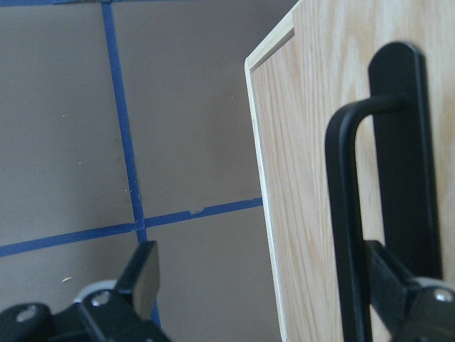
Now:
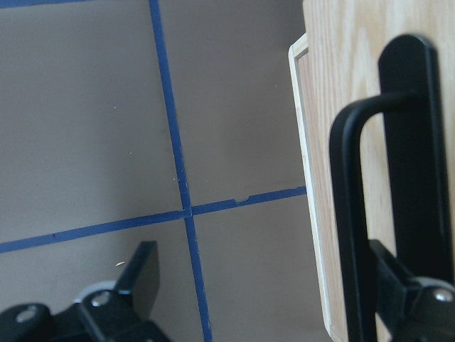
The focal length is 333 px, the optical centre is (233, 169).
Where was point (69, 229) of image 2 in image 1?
[11, 243]
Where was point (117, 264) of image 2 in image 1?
[63, 280]
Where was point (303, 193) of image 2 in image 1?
[259, 204]
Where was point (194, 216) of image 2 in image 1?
[147, 229]
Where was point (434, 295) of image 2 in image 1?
on the gripper
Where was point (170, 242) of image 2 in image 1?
[122, 256]
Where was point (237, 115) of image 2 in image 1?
[193, 126]
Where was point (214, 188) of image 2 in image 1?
[168, 199]
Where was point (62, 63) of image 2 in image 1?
[7, 68]
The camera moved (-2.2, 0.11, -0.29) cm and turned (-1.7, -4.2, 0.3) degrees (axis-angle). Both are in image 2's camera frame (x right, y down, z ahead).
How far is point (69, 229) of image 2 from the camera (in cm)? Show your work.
In image 1: (11, 243)
Lens distortion: small
Corrected for the turn = (11, 243) rotated by (1.7, 4.2, -0.3) degrees = (46, 231)
Shift in x = 46 - 69 = -23 px
Pixels from centre = 46 - 233 = -187 px
Depth = (focal length * move right - pixels from centre * move ahead) / shift = (333 * (-2.2) - (-187) * (-0.29)) / (-23) = (-732.6 - 54.23) / (-23) = -786.83 / (-23) = 34.2 cm
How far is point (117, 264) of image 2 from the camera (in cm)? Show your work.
In image 1: (63, 280)
Lens distortion: small
Corrected for the turn = (63, 280) rotated by (1.7, 4.2, -0.3) degrees = (95, 266)
Shift in x = 95 - 117 = -22 px
Pixels from centre = 95 - 233 = -138 px
Depth = (focal length * move right - pixels from centre * move ahead) / shift = (333 * (-2.2) - (-138) * (-0.29)) / (-22) = (-732.6 - 40.02) / (-22) = -772.62 / (-22) = 35.1 cm
